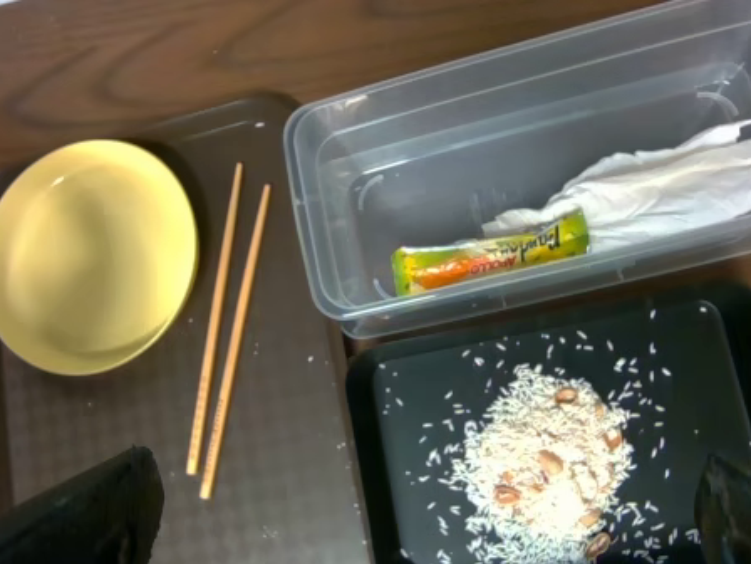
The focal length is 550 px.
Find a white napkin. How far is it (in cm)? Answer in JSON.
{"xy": [651, 193], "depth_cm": 36.3}
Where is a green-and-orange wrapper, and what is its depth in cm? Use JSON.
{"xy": [428, 267], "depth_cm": 37.1}
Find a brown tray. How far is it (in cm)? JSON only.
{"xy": [264, 544], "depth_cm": 38.9}
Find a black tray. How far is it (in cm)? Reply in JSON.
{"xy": [721, 395], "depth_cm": 36.1}
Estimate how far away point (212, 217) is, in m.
0.429
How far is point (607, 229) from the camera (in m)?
0.365
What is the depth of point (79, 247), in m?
0.441
